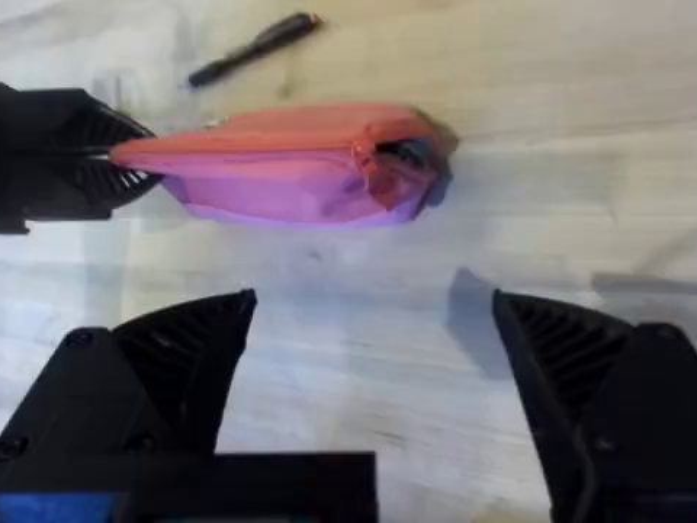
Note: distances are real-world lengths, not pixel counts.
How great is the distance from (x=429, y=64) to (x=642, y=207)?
0.160 metres

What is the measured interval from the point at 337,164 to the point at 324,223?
66 millimetres

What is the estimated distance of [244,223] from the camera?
1.393 feet

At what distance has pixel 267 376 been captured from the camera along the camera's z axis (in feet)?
1.403

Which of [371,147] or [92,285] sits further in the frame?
[92,285]

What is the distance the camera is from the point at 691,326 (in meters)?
0.274

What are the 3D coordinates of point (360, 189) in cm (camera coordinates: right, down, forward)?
(0.7, -4.2, 30.7)

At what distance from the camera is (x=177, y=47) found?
18.55 inches

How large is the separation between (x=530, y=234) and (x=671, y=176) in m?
0.080

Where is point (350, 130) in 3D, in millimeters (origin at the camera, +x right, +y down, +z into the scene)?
(1, -73, 292)

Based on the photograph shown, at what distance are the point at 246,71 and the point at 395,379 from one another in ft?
0.884

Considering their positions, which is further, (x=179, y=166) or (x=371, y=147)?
(x=179, y=166)

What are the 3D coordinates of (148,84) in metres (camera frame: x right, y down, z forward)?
(-0.183, -0.162, 0.492)

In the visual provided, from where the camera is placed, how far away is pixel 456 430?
1.134ft

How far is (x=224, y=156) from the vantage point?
32.4cm

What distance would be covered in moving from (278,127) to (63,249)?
0.358 m

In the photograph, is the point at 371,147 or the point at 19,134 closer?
the point at 371,147

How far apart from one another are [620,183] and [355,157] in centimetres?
14.9

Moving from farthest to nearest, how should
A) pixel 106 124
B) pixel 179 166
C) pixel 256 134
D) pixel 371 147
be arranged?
pixel 106 124 → pixel 179 166 → pixel 256 134 → pixel 371 147

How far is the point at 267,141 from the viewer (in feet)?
1.024

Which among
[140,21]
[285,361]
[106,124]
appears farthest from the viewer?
[140,21]

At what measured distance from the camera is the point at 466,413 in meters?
0.341

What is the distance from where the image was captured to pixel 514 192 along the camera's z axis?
1.051 feet
